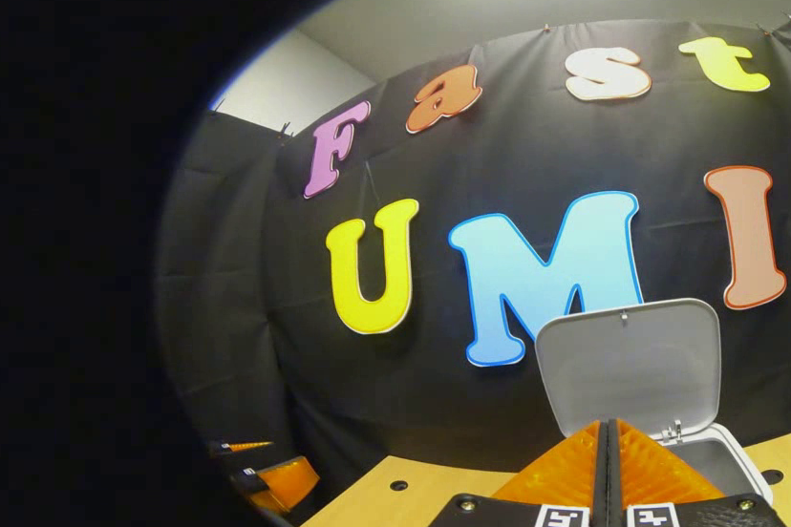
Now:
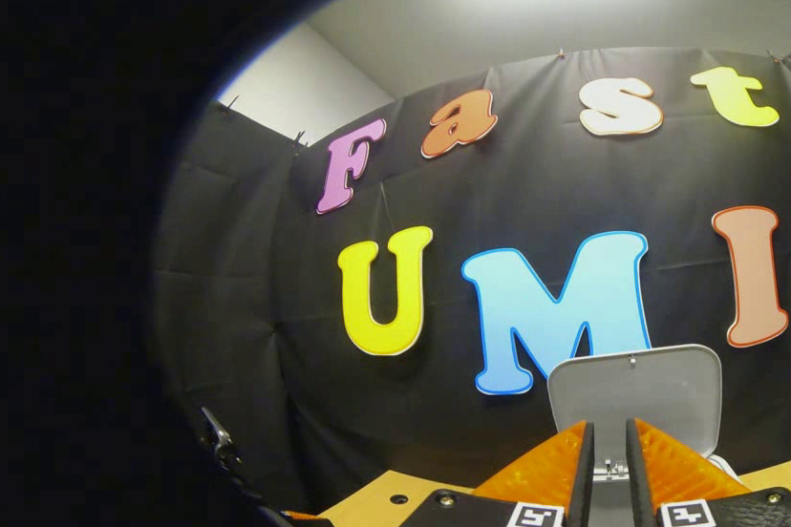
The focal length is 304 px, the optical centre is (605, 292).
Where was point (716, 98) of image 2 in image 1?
[706, 65]
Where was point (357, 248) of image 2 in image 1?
[344, 227]
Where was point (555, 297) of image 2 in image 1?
[544, 260]
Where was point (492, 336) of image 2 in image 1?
[481, 304]
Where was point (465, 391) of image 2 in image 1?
[457, 365]
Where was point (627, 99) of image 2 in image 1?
[613, 67]
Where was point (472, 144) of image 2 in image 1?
[457, 116]
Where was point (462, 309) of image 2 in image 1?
[451, 279]
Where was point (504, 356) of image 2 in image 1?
[495, 325]
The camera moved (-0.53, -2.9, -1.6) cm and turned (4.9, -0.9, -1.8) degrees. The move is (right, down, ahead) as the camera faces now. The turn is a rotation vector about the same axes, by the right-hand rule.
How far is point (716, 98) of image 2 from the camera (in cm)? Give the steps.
In image 1: (706, 65)
Lens distortion: too large to triangulate
Depth ≈ 56.2 cm
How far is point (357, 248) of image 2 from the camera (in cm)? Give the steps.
In image 1: (344, 227)
Lens distortion: too large to triangulate
Depth ≈ 53.7 cm
